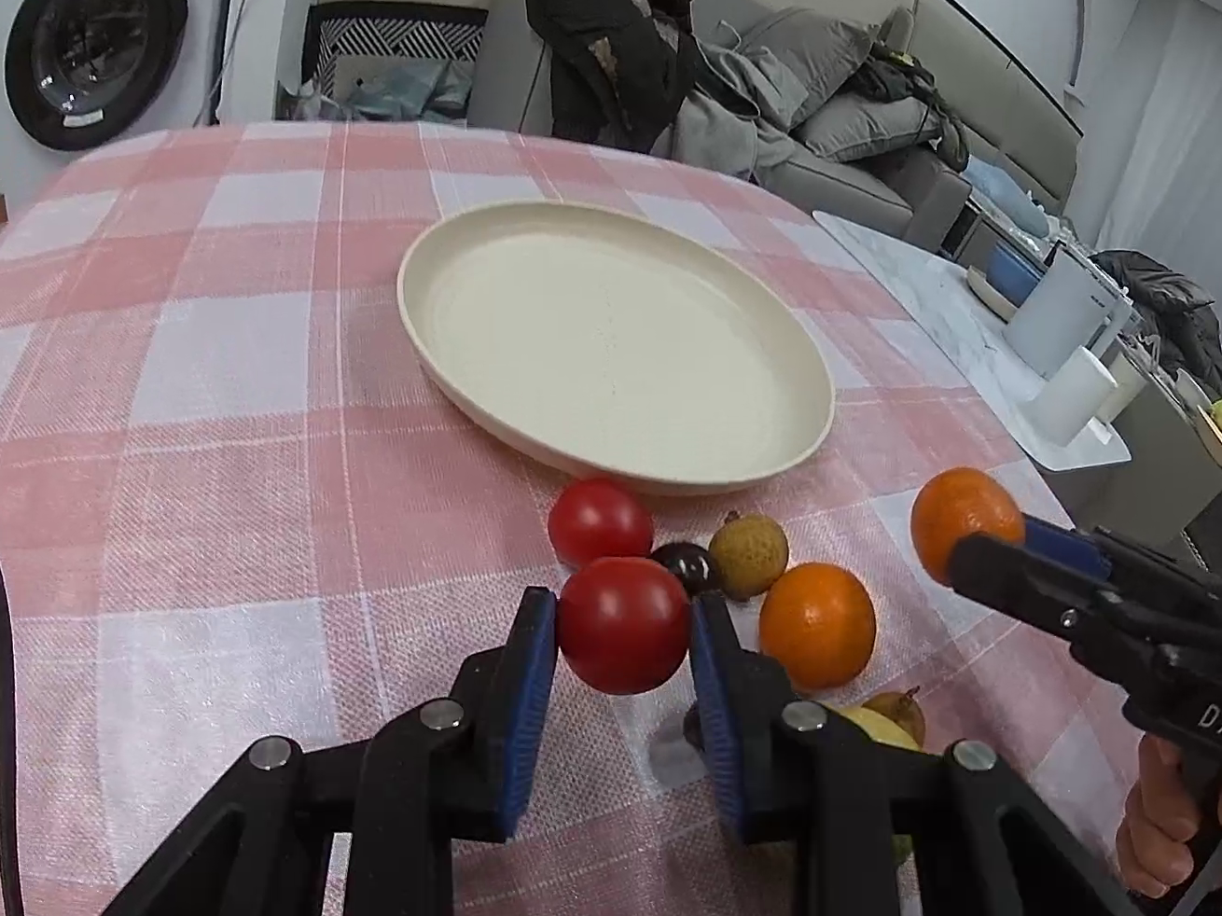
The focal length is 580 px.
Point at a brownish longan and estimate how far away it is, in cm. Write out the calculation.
Pixel: (748, 556)
Endpoints: (715, 568), (788, 540)
Apparent span = √((788 - 715)² + (568 - 540)²) = 78 px
Actual span ≈ 2.8 cm
Distance from the camera = focal length × actual span / apparent span = 580 × 2.8 / 78 = 20.8 cm
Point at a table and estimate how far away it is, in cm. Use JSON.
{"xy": [201, 395], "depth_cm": 19.0}
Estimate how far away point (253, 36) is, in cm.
85.7
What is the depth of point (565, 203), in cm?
33.9
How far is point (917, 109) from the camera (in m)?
1.283
